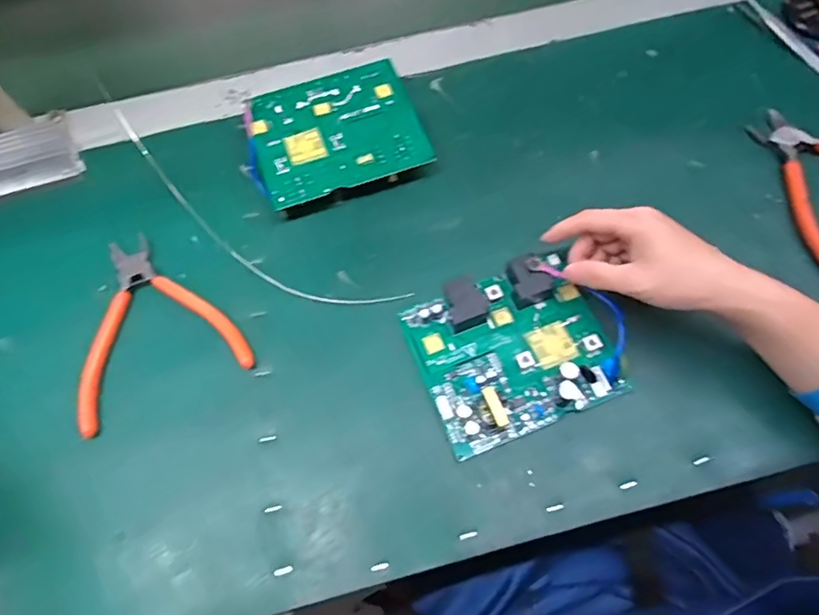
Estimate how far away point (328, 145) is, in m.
0.435
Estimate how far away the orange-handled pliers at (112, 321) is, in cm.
40.2
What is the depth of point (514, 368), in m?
0.359
